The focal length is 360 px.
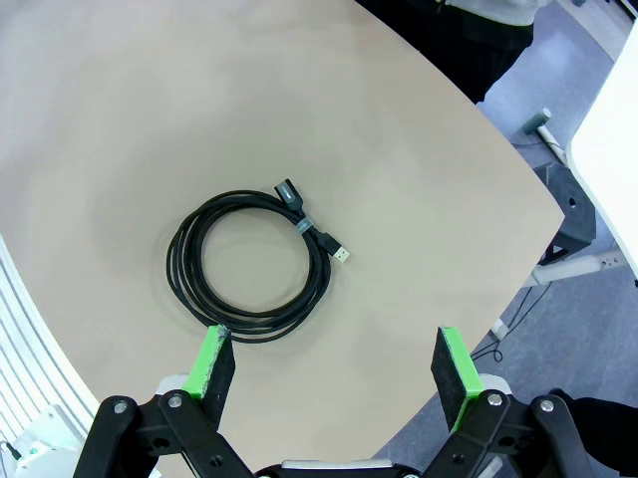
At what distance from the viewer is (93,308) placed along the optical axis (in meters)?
0.332

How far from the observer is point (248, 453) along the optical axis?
323 millimetres

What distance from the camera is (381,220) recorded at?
394mm

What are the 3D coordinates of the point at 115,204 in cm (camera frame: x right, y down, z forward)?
(-22.8, -4.7, 35.8)

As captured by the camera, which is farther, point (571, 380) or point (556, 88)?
point (556, 88)

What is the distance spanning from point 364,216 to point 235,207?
0.453ft

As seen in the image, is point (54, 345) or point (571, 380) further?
point (571, 380)

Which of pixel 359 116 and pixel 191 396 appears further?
pixel 359 116

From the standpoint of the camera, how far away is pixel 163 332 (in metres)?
0.338

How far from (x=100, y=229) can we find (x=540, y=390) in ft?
5.334

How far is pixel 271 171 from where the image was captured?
1.275 feet

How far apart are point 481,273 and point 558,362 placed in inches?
52.47

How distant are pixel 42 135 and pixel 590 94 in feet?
8.647

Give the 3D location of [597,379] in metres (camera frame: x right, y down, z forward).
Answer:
(1.355, 0.649, 1.303)

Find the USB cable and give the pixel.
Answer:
(190, 270)

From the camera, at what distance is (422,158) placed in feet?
1.368

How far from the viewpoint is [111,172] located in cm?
36.4

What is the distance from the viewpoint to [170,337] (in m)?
0.338
